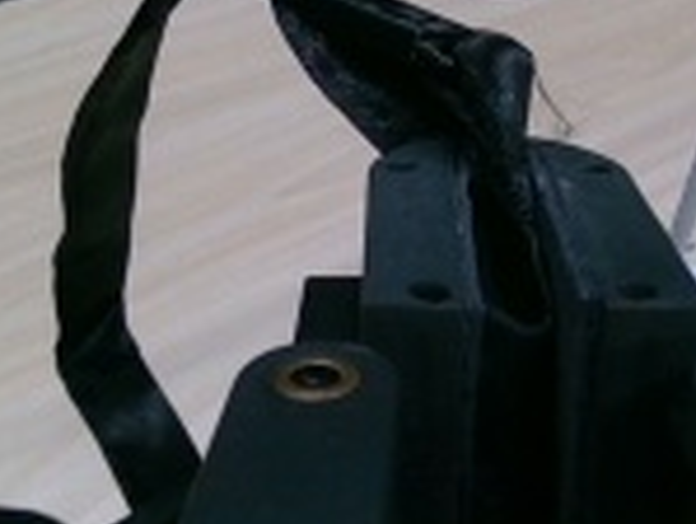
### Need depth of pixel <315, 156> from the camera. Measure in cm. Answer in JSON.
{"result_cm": 40}

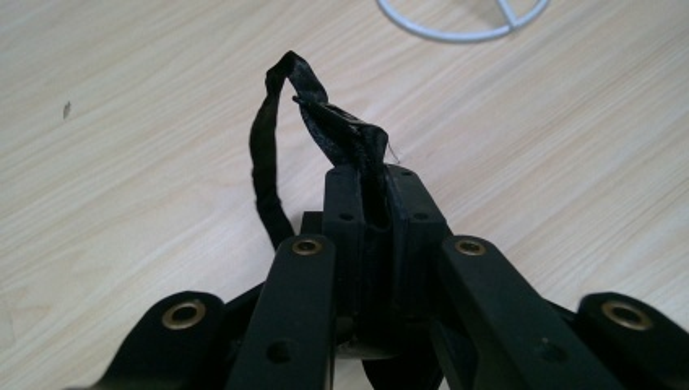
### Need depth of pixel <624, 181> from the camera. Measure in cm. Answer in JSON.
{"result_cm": 21}

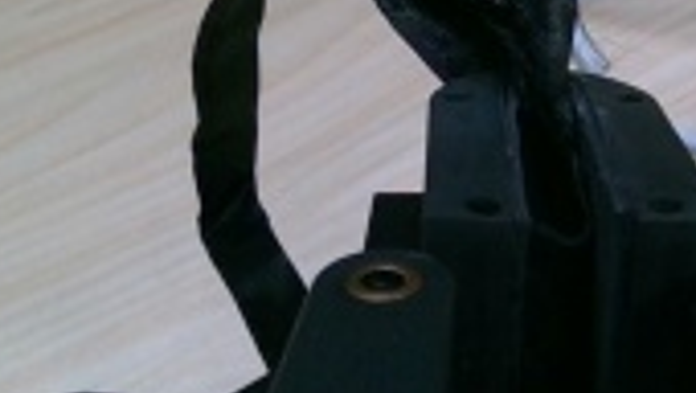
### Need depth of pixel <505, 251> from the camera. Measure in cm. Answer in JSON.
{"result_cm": 8}

